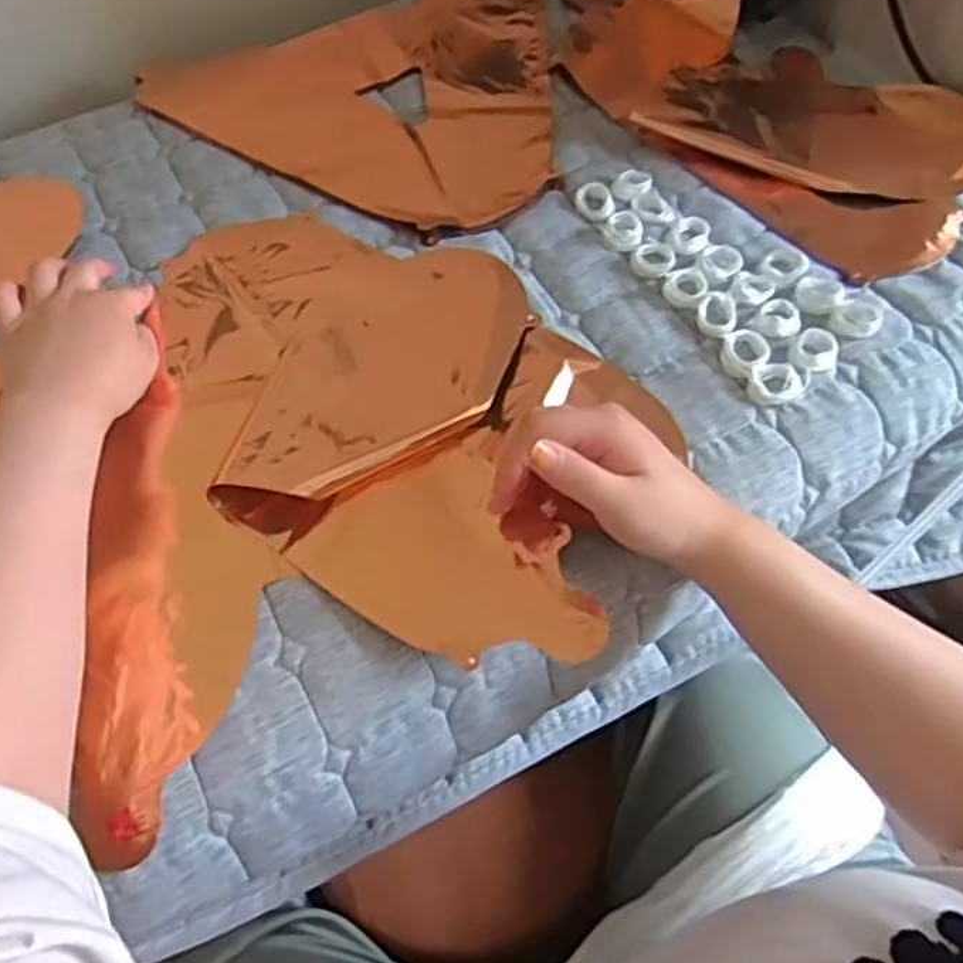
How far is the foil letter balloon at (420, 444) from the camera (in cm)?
52.9
